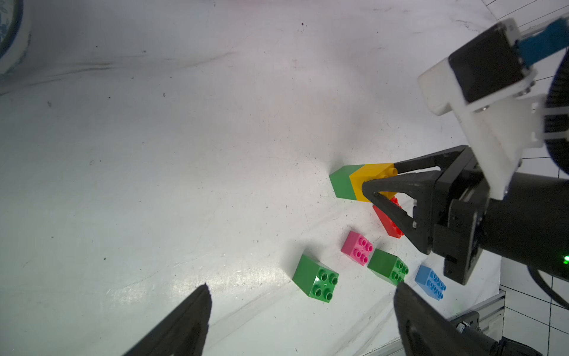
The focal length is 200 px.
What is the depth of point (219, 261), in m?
0.203
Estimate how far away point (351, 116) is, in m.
0.286
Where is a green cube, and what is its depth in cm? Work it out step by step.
Pixel: (315, 277)
Opposite edges: (296, 270), (333, 289)
Apparent span = sqrt((333 - 296)^2 + (289 - 270)^2) = 42 px
Real span ≈ 4.6 cm
Distance = focal length * real span / apparent span = 200 * 4.6 / 42 = 21.9 cm
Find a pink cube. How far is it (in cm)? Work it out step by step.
Pixel: (358, 247)
Opposite edges: (345, 239), (368, 254)
Apparent span = sqrt((368 - 345)^2 + (254 - 239)^2) = 27 px
Real span ≈ 3.7 cm
Distance = focal length * real span / apparent span = 200 * 3.7 / 27 = 27.4 cm
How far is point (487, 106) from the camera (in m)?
0.121
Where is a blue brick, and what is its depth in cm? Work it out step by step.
Pixel: (427, 279)
Opposite edges: (418, 270), (443, 296)
Apparent span = sqrt((443 - 418)^2 + (296 - 270)^2) = 36 px
Real span ≈ 6.7 cm
Distance = focal length * real span / apparent span = 200 * 6.7 / 36 = 37.2 cm
